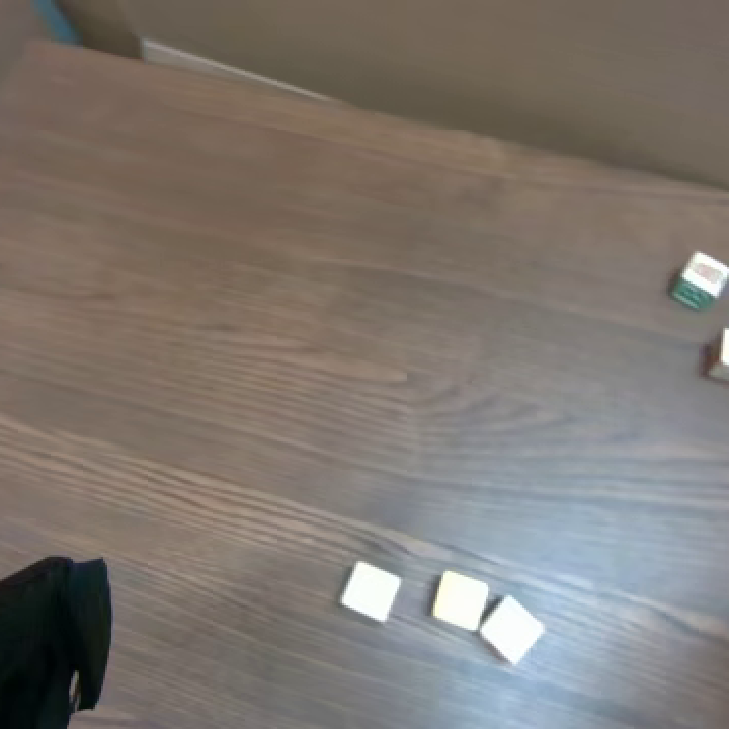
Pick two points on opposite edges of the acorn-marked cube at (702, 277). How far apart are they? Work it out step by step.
Actual size ~ 4.0 cm
Endpoints: (687, 304), (713, 260)
Size in pixels = sqrt((713 - 687)**2 + (304 - 260)**2) = 51 px
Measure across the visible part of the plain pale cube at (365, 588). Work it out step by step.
Actual size ~ 3.2 cm
Endpoints: (349, 582), (394, 600)
Size in pixels = sqrt((394 - 349)**2 + (600 - 582)**2) = 48 px
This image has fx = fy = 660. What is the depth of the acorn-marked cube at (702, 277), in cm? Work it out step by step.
Depth = focal length * actual size / size in pixels = 660 * 4.0 / 51 = 51.8 cm
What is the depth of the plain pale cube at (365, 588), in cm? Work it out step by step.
Depth = focal length * actual size / size in pixels = 660 * 3.2 / 48 = 44.0 cm
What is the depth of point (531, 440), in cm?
50.4
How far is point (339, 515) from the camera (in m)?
0.480
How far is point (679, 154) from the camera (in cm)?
58.7
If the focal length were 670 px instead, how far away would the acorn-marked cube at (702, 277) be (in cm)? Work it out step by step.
Depth = focal length * actual size / size in pixels = 670 * 4.0 / 51 = 52.5 cm
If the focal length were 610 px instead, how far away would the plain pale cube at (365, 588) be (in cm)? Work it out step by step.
Depth = focal length * actual size / size in pixels = 610 * 3.2 / 48 = 40.7 cm
